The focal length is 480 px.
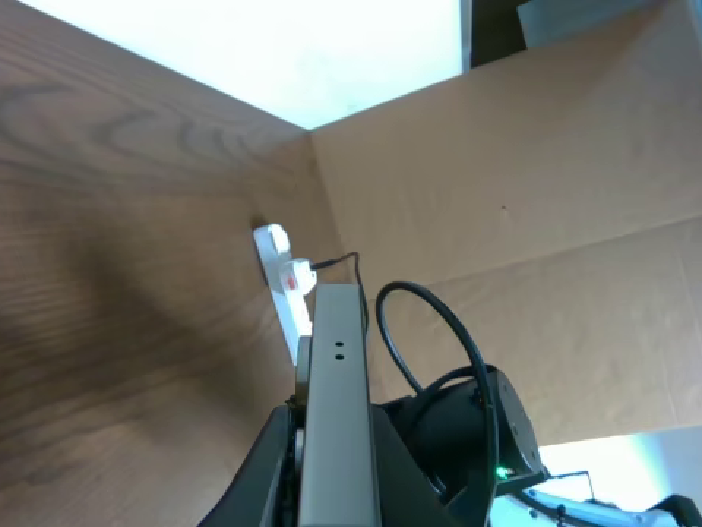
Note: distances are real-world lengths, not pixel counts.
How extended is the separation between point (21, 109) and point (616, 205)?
3.169ft

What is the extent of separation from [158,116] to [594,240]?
32.69 inches

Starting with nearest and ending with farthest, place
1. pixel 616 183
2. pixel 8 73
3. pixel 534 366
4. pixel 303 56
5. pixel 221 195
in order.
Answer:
1. pixel 8 73
2. pixel 221 195
3. pixel 303 56
4. pixel 616 183
5. pixel 534 366

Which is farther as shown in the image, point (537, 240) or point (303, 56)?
point (537, 240)

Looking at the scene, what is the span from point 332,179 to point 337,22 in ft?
1.590

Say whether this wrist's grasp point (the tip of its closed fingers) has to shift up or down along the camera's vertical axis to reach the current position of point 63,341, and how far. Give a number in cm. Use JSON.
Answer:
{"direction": "down", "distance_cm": 2.2}

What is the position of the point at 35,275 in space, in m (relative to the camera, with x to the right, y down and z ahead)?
(-0.219, 0.009, 0.325)

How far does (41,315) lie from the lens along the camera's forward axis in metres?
0.321

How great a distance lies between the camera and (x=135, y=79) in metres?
0.500

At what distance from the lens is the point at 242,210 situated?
0.661 m

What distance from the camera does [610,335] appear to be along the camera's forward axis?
0.965m

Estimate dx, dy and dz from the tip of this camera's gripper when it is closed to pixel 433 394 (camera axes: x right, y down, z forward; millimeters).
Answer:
(51, 43, 185)

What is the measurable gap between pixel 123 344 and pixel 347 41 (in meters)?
0.503

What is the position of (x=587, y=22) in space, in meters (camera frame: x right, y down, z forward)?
(0.461, -0.470, 0.926)

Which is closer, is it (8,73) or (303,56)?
(8,73)

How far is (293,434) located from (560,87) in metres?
1.028

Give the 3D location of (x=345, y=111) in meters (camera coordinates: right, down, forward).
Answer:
(-0.011, -0.326, 1.026)

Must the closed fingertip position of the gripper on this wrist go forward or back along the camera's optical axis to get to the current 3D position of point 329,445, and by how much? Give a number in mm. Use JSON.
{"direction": "back", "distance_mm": 18}

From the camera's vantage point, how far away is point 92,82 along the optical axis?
435 millimetres

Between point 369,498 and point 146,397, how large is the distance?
0.377 metres

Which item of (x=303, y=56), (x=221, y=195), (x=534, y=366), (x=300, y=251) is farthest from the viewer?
(x=534, y=366)

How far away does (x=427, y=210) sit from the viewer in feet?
3.384

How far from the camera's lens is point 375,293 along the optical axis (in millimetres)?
1074

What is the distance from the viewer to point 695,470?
322.2cm

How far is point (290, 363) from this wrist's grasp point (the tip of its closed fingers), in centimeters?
60.3

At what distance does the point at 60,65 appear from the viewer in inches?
15.74

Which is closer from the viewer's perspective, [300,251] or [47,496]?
[47,496]
